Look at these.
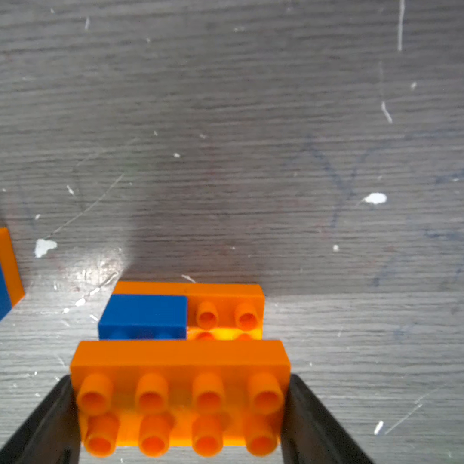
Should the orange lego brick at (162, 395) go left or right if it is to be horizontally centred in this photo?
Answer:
right
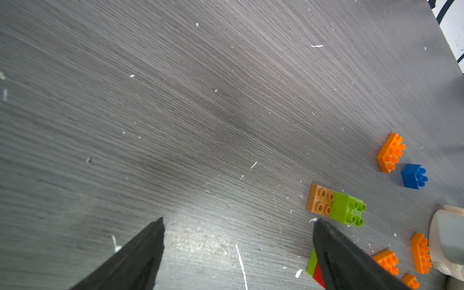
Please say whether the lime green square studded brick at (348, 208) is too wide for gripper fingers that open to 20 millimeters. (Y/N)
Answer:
Y
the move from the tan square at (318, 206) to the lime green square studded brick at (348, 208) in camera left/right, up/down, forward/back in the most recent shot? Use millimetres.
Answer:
right 37 millimeters, down 2 millimeters, back 0 millimeters
